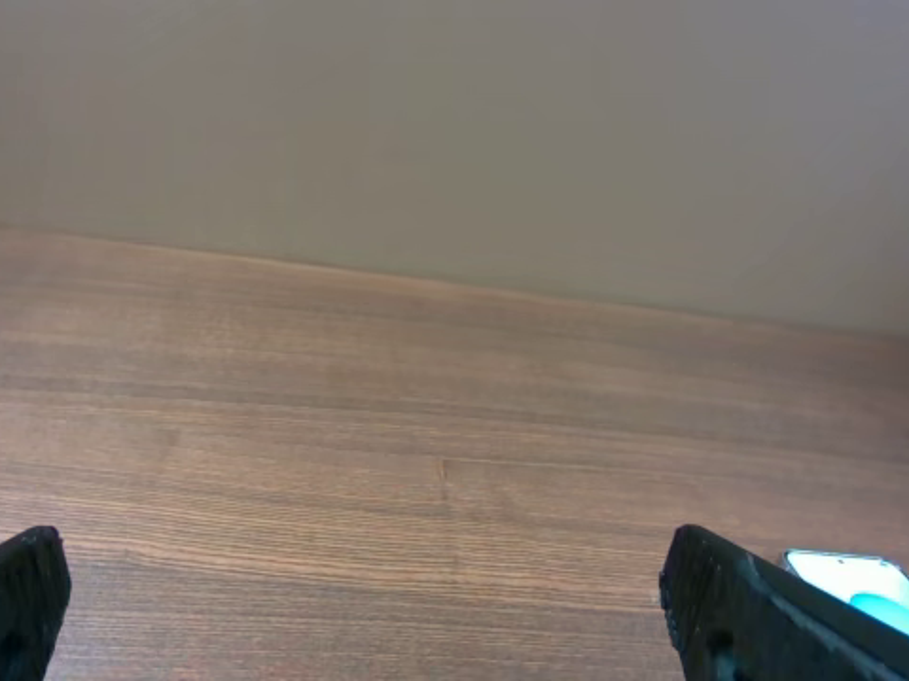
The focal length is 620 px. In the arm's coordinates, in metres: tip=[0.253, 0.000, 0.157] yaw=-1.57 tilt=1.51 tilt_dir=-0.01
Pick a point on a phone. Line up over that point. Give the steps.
Phone: pixel (864, 579)
Where the gripper would land: below the picture
Error right in the picture: about 0.304 m
Error up in the picture: about 0.163 m
Picture right, in the arm's axes = (cos(yaw), sin(yaw)) = (cos(-1.57), sin(-1.57)) = (0.001, -1.000)
Picture up, in the arm's axes = (-sin(yaw), cos(yaw)) = (1.000, 0.001)
Move = error right * picture right + error up * picture up = 0.304 * (0.001, -1.000) + 0.163 * (1.000, 0.001) = (0.163, -0.304) m
Target = tip + move = (0.253, 0.000) + (0.163, -0.304) = (0.416, -0.304) m
Distance to move = sqrt(0.163^2 + (-0.304)^2) = 0.345 m
Lined up before moving (within 0.02 m)? 0.345 >= 0.02, so no
